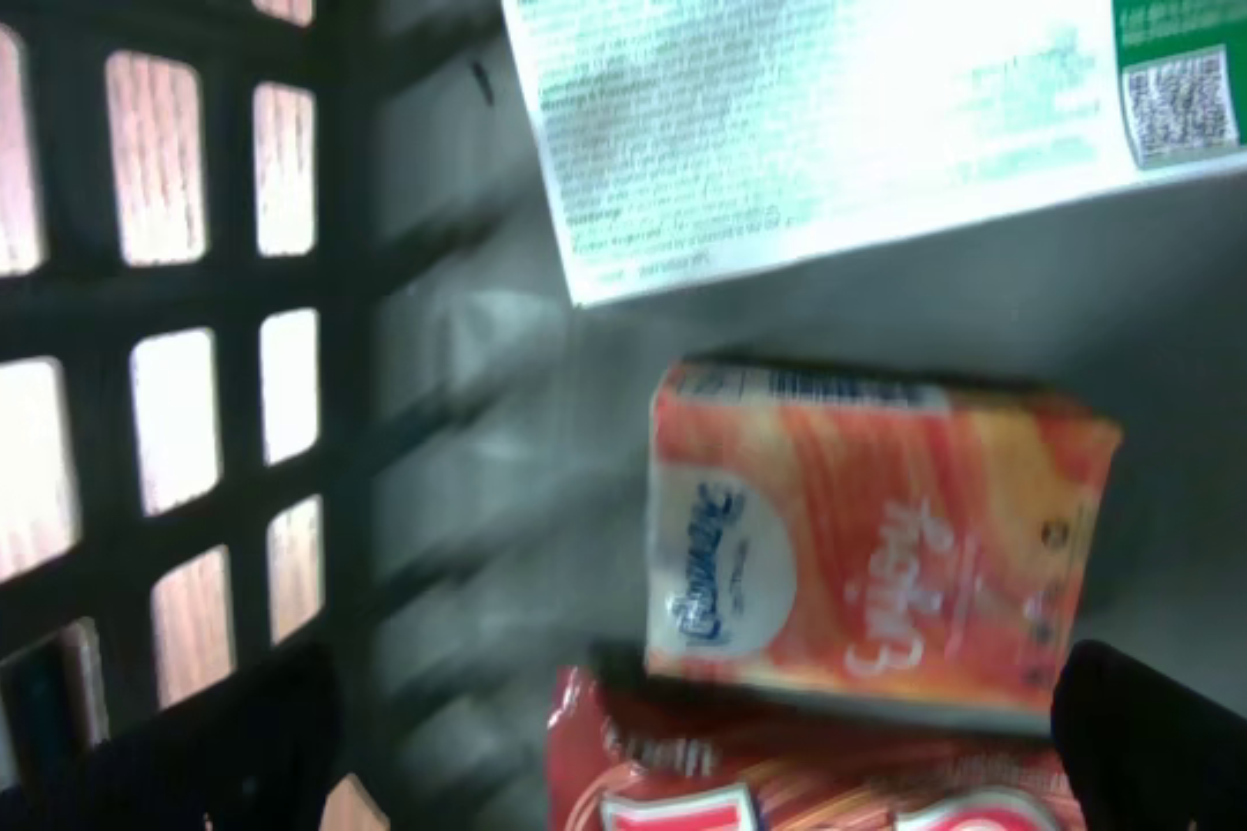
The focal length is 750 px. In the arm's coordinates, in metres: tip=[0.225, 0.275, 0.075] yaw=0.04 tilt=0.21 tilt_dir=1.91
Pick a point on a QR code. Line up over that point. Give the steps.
QR code: at (1176, 91)
Spot straight below the gripper: (699, 562)
Gap right in the picture ~ 0.065 m
Gap up in the picture ~ 0.075 m
Picture right, in the arm's axes = (cos(yaw), sin(yaw)) = (cos(0.04), sin(0.04)) = (0.999, 0.040)
Picture up, in the arm's axes = (-sin(yaw), cos(yaw)) = (-0.040, 0.999)
Move = gap right * picture right + gap up * picture up = 0.065 * (0.999, 0.040) + 0.075 * (-0.040, 0.999) = (0.062, 0.078) m
Goal = tip + move = (0.225, 0.275) + (0.062, 0.078) = (0.287, 0.353) m
Distance to move = sqrt(0.062**2 + 0.078**2) = 0.100 m
Lined up already (within 0.02 m)? 0.100 >= 0.02, so no
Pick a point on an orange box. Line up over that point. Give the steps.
Orange box: at (874, 506)
Spot straight below the gripper: (699, 562)
Gap right in the picture ~ 0.028 m
Gap up in the picture ~ 0.012 m
Picture right, in the arm's axes = (cos(yaw), sin(yaw)) = (cos(0.04), sin(0.04)) = (0.999, 0.040)
Picture up, in the arm's axes = (-sin(yaw), cos(yaw)) = (-0.040, 0.999)
Move = gap right * picture right + gap up * picture up = 0.028 * (0.999, 0.040) + 0.012 * (-0.040, 0.999) = (0.027, 0.013) m
Goal = tip + move = (0.225, 0.275) + (0.027, 0.013) = (0.252, 0.288) m
Distance to move = sqrt(0.027**2 + 0.013**2) = 0.030 m
Lined up already (within 0.02 m)? 0.030 >= 0.02, so no
